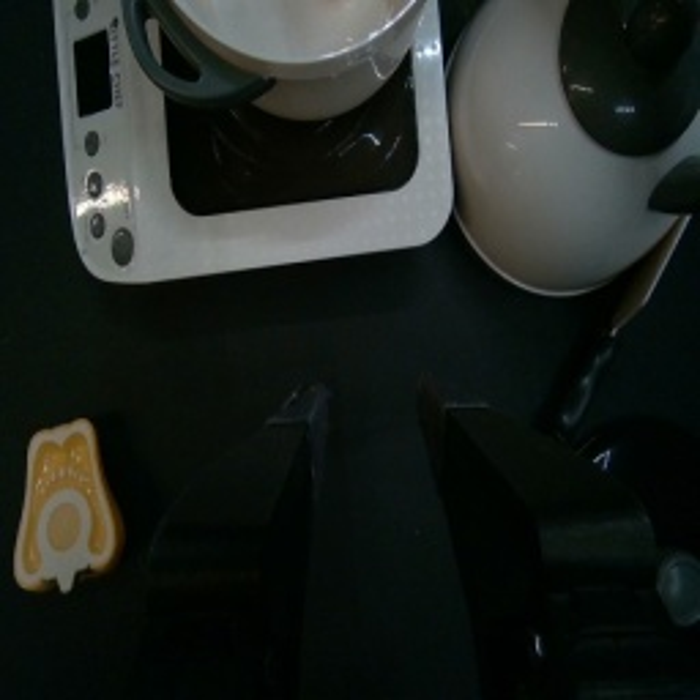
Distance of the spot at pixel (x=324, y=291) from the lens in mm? 229
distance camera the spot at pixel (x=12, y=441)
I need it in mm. 220
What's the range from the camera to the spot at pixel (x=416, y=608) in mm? 223
